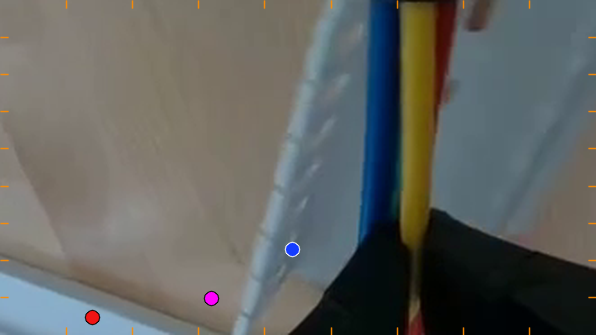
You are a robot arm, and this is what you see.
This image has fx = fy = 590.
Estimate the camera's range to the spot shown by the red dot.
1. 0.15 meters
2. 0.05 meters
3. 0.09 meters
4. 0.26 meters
4.
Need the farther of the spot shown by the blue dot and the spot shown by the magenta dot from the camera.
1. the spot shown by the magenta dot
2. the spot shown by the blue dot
1.
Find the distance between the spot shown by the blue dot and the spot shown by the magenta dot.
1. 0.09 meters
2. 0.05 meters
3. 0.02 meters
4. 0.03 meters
2.
